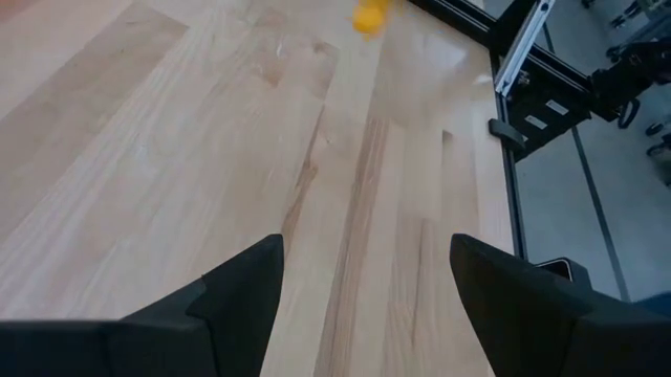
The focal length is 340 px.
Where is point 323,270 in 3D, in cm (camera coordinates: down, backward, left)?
(5.8, -24.8, 1.1)

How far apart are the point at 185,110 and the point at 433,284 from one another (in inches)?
9.63

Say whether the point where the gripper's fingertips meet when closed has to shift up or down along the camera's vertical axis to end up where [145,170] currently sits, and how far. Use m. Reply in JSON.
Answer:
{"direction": "up", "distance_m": 0.034}

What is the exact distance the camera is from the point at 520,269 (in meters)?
0.077

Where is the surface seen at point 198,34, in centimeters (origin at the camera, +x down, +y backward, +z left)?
(-14.5, -31.0, 12.8)

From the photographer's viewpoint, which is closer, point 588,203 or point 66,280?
point 66,280

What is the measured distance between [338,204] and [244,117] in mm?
107

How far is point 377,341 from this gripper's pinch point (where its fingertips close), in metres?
0.156

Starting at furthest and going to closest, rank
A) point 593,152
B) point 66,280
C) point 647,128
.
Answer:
point 647,128 → point 593,152 → point 66,280

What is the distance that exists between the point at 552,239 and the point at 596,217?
1.800ft

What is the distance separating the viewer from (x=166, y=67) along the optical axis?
277 millimetres

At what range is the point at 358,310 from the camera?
0.243 m

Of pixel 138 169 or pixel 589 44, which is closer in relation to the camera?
pixel 138 169

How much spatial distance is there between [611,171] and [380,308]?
2.962 m

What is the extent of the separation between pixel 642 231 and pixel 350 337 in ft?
9.157

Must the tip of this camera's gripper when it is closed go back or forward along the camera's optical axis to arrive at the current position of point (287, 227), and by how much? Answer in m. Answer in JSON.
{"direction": "forward", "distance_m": 0.143}

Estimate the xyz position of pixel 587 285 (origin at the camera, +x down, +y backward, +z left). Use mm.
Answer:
(78, -280, -208)

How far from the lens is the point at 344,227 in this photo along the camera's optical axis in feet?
0.895

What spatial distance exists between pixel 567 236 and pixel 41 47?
2.191 metres

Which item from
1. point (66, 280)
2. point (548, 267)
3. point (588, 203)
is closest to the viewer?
point (66, 280)

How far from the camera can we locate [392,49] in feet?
1.426

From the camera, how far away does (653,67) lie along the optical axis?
0.538 meters

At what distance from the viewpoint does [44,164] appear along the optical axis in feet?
0.676

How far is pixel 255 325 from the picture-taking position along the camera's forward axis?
0.081 m

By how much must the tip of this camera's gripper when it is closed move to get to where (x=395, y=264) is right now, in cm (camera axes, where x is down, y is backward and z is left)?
(4.0, -16.6, -3.7)

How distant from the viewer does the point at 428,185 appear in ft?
1.105

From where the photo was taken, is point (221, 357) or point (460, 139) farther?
point (460, 139)
